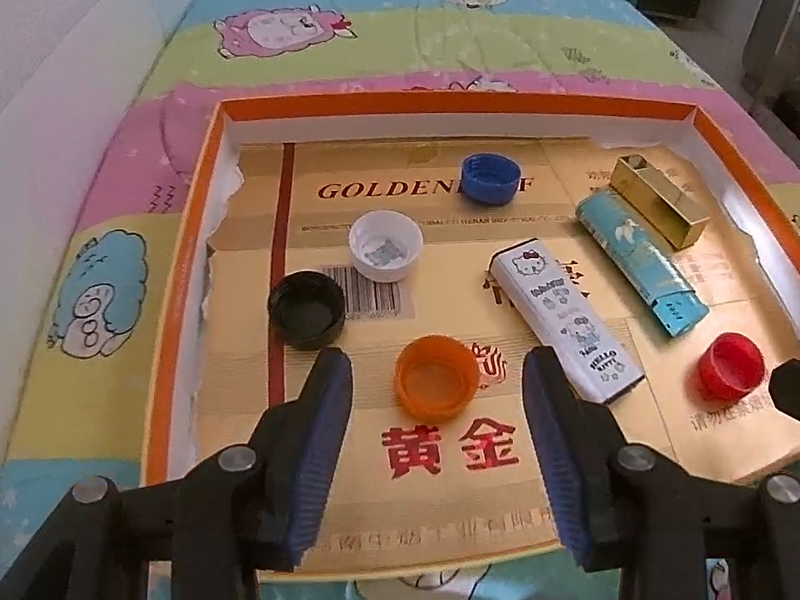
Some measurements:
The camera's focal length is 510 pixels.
the orange cap at x=435, y=384 how wide
A. 3.0 cm
B. 9.8 cm
C. 17.6 cm
D. 5.4 cm
A. 3.0 cm

